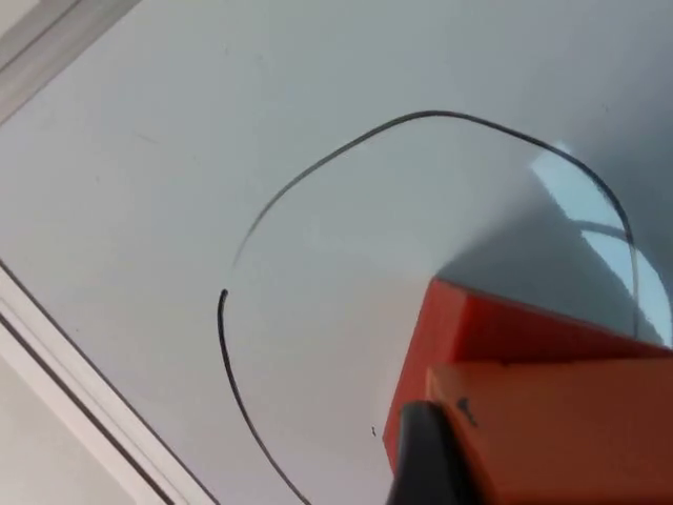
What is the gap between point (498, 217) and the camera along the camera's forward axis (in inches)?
7.65

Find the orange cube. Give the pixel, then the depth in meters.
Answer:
(568, 430), 0.105 meters

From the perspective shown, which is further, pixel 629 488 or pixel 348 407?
pixel 348 407

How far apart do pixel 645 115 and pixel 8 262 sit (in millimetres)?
193

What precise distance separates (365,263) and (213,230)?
0.046 meters

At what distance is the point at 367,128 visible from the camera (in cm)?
19.2

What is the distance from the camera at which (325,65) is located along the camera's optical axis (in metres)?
0.191

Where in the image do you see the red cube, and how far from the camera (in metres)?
[494, 326], 0.137 metres

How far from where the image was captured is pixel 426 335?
0.172 meters

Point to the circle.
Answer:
[315,174]

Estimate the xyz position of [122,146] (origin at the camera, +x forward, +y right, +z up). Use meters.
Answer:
(0.191, -0.064, 0.034)

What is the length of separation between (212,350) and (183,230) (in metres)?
0.037

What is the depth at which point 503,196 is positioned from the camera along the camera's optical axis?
194 mm

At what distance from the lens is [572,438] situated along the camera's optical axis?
10.3cm

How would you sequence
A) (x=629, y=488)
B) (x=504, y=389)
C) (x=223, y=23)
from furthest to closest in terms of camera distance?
(x=223, y=23) → (x=504, y=389) → (x=629, y=488)

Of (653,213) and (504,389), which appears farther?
(653,213)

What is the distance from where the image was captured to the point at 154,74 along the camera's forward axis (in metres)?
0.190

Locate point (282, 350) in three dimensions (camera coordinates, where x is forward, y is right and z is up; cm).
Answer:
(19.5, -1.7, -2.6)

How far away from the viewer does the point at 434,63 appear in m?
0.191

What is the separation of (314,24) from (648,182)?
0.361 ft
